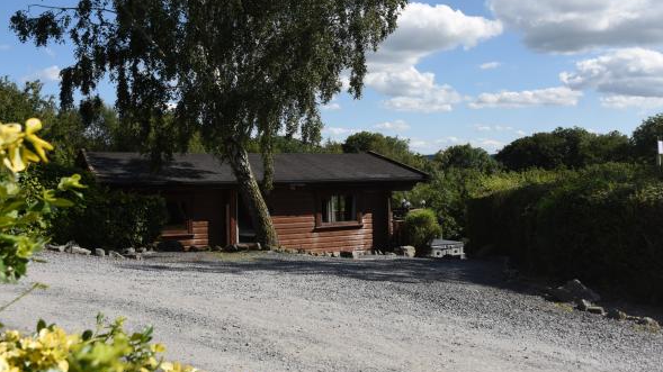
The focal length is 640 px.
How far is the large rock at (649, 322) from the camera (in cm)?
897.7
